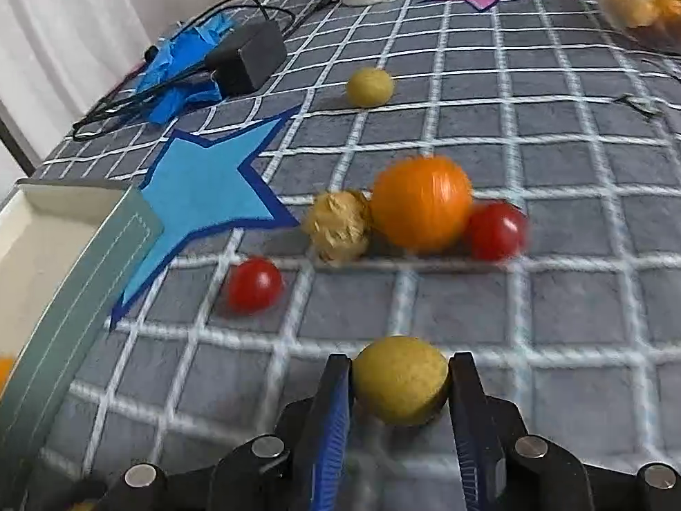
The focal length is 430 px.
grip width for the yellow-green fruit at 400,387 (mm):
25
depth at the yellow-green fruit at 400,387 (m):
0.105
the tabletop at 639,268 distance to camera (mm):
144
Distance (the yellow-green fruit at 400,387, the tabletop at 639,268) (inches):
4.0
